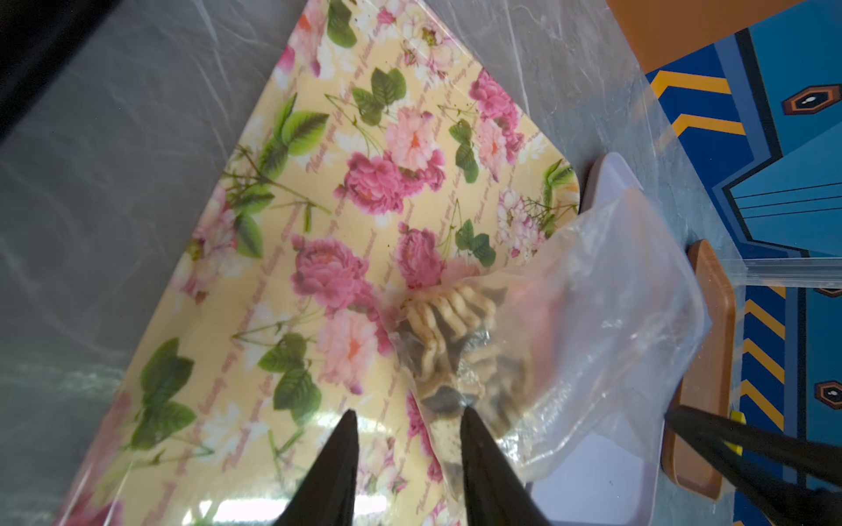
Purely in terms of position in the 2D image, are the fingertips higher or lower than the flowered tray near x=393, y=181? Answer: lower
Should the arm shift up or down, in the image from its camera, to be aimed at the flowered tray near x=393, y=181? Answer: up
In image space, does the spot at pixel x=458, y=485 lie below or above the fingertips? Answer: below
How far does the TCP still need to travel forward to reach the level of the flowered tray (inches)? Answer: about 3.7 inches
